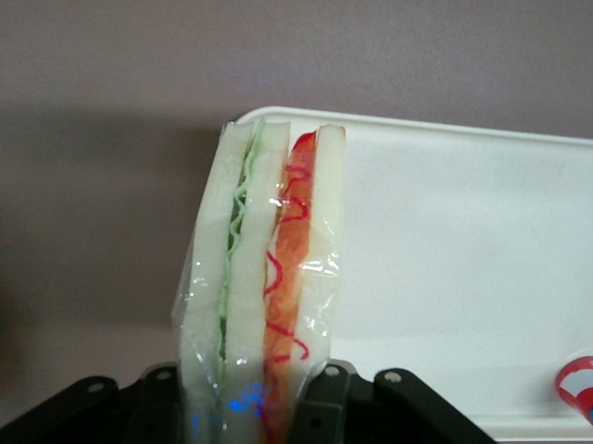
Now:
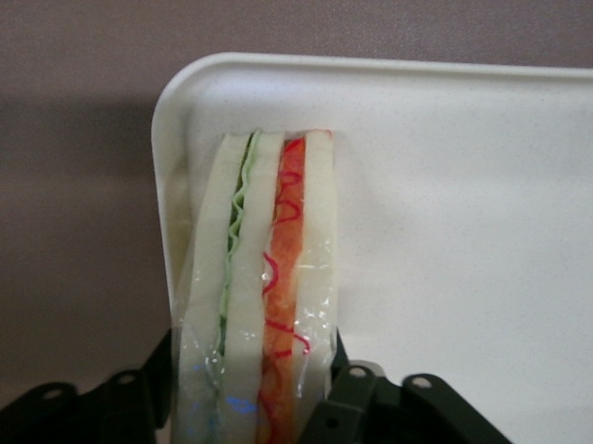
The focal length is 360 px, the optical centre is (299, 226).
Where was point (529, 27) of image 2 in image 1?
[467, 100]
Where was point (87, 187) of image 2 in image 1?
[163, 186]
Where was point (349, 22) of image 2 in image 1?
[353, 88]
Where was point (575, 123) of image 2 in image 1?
[497, 162]
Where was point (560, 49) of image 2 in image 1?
[486, 115]
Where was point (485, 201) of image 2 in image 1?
[437, 211]
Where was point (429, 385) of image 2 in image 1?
on the gripper
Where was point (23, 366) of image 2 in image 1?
[93, 318]
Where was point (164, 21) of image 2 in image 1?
[231, 79]
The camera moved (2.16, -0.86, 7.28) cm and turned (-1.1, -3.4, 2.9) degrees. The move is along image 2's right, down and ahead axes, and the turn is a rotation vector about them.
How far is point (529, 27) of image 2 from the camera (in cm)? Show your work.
Same point in image 1: (467, 100)
Lens distortion: small
Corrected for the turn = (467, 100) rotated by (1.1, 3.4, -2.9) degrees = (488, 79)
Parallax in y = 79 - 27 = 52 px
Pixels from centre = 79 - 226 = -147 px
Depth = (focal length * move down - pixels from centre * move ahead) / parallax = (360 * (-0.86) - (-147) * 7.28) / 52 = (-309.6 - (-1070.16)) / 52 = 760.56 / 52 = 14.6 cm
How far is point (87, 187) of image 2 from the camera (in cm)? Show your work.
Same point in image 1: (163, 186)
Lens distortion: small
Corrected for the turn = (163, 186) rotated by (1.1, 3.4, -2.9) degrees = (185, 186)
Parallax in x = 185 - 87 = 98 px
Pixels from centre = 185 - 299 = -114 px
Depth = (focal length * move right - pixels from centre * move ahead) / parallax = (360 * 2.16 - (-114) * 7.28) / 98 = (777.6 - (-829.92)) / 98 = 1607.52 / 98 = 16.4 cm
